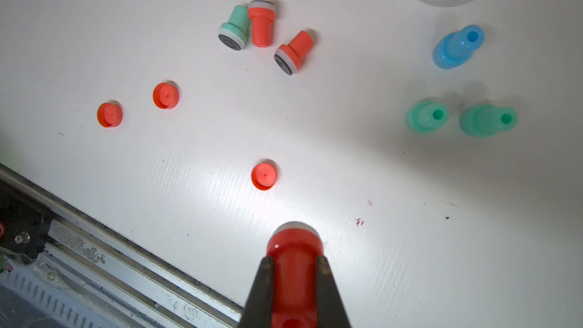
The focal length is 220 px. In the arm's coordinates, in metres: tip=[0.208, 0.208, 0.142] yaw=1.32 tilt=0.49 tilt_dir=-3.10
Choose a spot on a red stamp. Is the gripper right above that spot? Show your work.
Red stamp: at (292, 281)
Spot straight below the gripper: (315, 198)
Offset right in the image ≈ 0.002 m
Offset up in the image ≈ 0.005 m, after correcting for the viewing angle (in raw pixels, the point is below the landing spot)
Image right, in the arm's axes = (cos(yaw), sin(yaw)) = (cos(1.32), sin(1.32)) = (0.248, 0.969)
Image up, in the arm's axes = (-sin(yaw), cos(yaw)) = (-0.969, 0.248)
Move = offset right × image right + offset up × image up = 0.002 × (0.248, 0.969) + 0.005 × (-0.969, 0.248) = (-0.004, 0.003) m
New position = tip + move = (0.208, 0.208) + (-0.004, 0.003) = (0.204, 0.211) m
Length of the move = √((-0.004)² + 0.003²) = 0.005 m
Lined up (within 0.02 m)? 0.005 < 0.02, so yes
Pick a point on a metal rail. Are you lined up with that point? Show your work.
Metal rail: at (124, 246)
Spot straight below the gripper: (315, 198)
Offset right in the image ≈ -0.224 m
Offset up in the image ≈ -0.064 m
Image right, in the arm's axes = (cos(yaw), sin(yaw)) = (cos(1.32), sin(1.32)) = (0.248, 0.969)
Image up, in the arm's axes = (-sin(yaw), cos(yaw)) = (-0.969, 0.248)
Move = offset right × image right + offset up × image up = -0.224 × (0.248, 0.969) + (-0.064) × (-0.969, 0.248) = (0.006, -0.233) m
New position = tip + move = (0.208, 0.208) + (0.006, -0.233) = (0.214, -0.025) m
Length of the move = √(0.006² + (-0.233)²) = 0.233 m
Lined up (within 0.02 m)? 0.233 ≥ 0.02, so no
